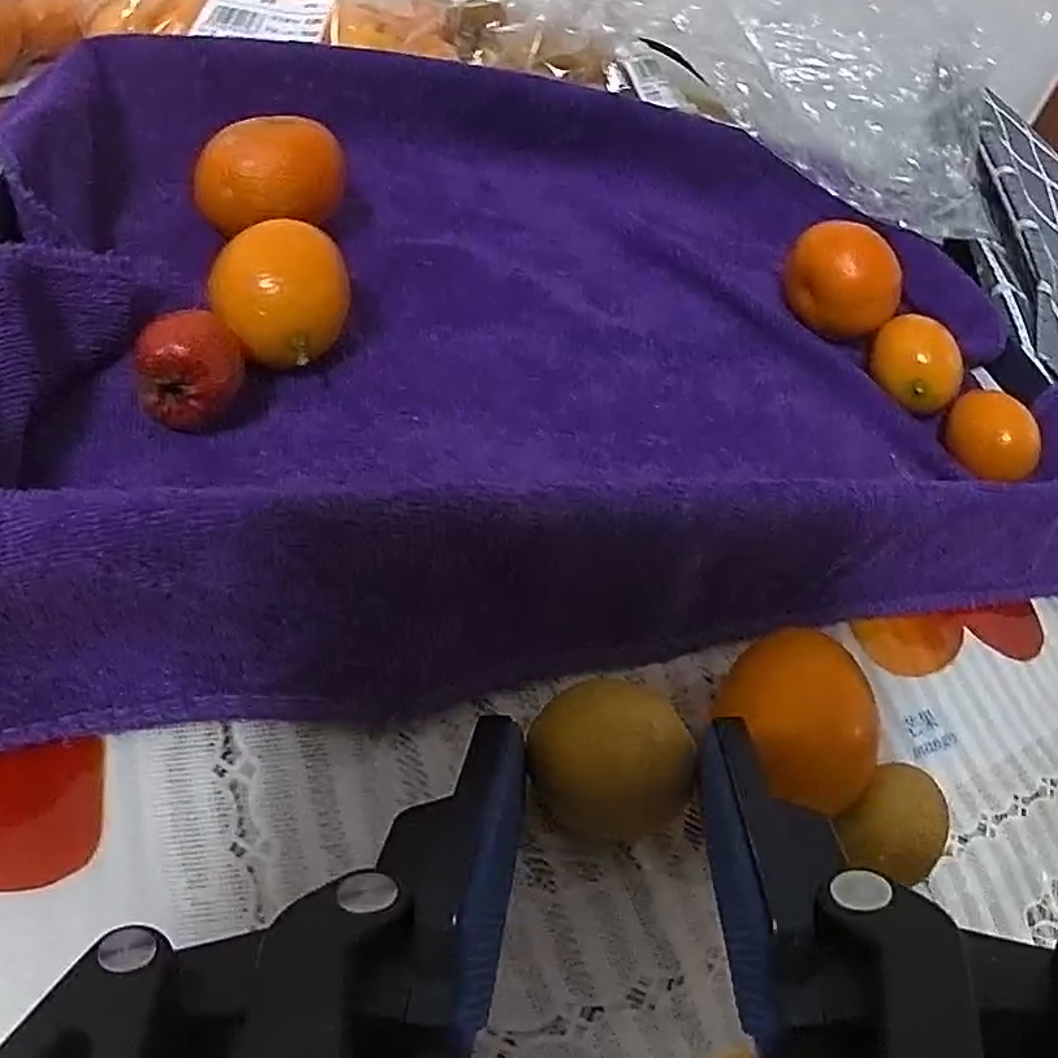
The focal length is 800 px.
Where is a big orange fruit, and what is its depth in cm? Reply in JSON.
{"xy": [799, 692], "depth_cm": 13.2}
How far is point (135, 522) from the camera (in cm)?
9.4
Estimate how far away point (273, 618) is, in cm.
10.9
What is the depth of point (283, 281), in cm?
14.9
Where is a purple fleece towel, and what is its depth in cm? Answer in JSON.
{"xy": [568, 447], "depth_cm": 18.4}
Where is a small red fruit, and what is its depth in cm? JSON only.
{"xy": [191, 363], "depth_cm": 13.4}
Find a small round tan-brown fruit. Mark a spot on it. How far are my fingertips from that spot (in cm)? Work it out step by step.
Where the fingertips would meet: at (608, 746), depth ≈ 13.1 cm
Small round tan-brown fruit: at (610, 751), depth ≈ 11.8 cm
Ahead = object depth - fingertip depth = 11.8 - 13.1 = -1.3 cm
Right of the fingertips ≈ 0.0 cm
Down from the fingertips ≈ -0.3 cm
Total distance = √(ahead² + right² + down²) = √((-1.3)² + 0.0² + (-0.3)²) = 1.3 cm
